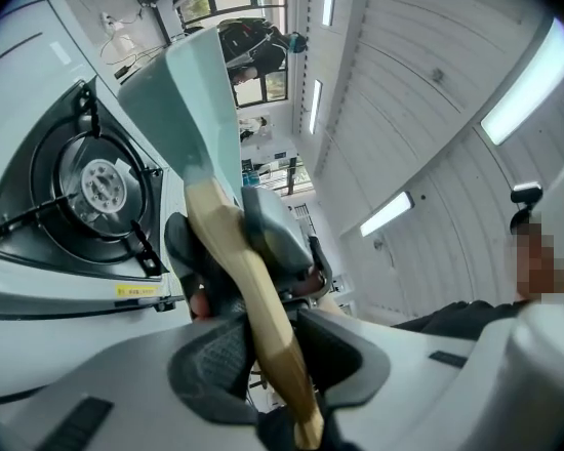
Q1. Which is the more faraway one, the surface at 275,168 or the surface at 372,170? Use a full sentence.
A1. Measured from the camera, the farther of the surface at 275,168 and the surface at 372,170 is the surface at 275,168.

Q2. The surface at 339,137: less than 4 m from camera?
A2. Yes.

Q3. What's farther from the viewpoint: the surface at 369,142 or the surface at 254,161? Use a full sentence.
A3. Of the surface at 369,142 and the surface at 254,161, the one with the larger depth is the surface at 254,161.

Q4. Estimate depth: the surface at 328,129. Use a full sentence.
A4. The camera is separated from the surface at 328,129 by 2.94 m.

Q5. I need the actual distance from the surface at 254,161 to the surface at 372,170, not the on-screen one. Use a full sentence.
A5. The 3D distance between the surface at 254,161 and the surface at 372,170 comes to 3.58 m.

